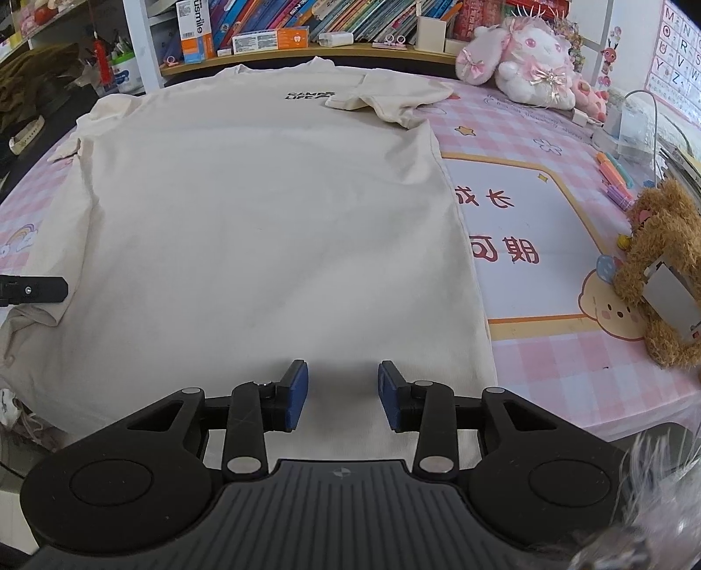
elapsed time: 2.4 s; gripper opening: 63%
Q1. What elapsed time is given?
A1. 2.4 s

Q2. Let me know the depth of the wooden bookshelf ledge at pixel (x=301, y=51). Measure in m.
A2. 0.476 m

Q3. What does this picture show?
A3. A black two-fingered gripper faces a cream shirt spread on a table with a pink checked cover, with books and plush toys around it.

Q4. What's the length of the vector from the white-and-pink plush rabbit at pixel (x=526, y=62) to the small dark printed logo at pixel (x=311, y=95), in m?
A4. 0.362 m

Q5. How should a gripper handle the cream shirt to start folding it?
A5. Pinch the fabric gently at an edge or sleeve and lift it slowly so it doesn't bunch up.

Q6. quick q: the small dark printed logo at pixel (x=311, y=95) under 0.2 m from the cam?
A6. No

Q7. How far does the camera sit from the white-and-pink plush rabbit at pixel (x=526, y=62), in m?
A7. 0.372 m

